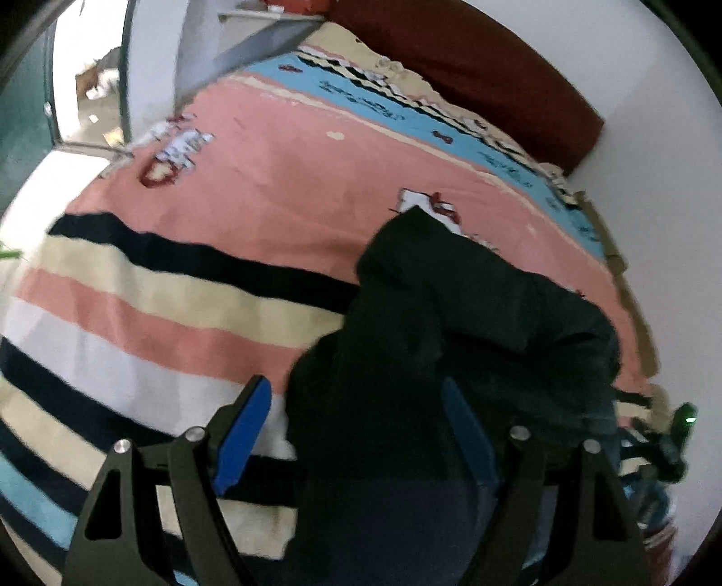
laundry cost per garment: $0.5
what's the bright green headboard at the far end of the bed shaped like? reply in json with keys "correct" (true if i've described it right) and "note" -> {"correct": false, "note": "the headboard isn't bright green, it's dark reddish-brown, and its top edge looks curved"}
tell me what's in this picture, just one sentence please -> a black piece of clothing is being held up by grippers over a bed covered with a colorful striped blanket.
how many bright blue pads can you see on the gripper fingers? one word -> two
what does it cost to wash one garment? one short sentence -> it costs $0.5 per garment.
Need to know the nearer one: pixel (251,174) or pixel (413,72). -> pixel (251,174)
